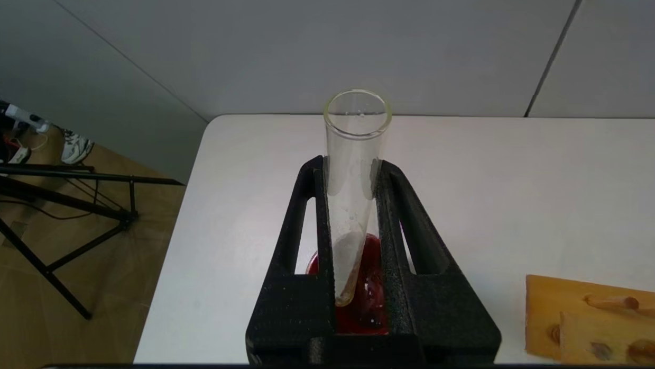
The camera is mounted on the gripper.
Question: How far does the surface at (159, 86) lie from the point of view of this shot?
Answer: 41.9 cm

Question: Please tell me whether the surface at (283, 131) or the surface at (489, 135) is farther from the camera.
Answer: The surface at (283, 131)

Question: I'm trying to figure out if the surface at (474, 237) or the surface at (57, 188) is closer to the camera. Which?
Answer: The surface at (474, 237)

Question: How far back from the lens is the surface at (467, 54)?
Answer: 27.8 cm

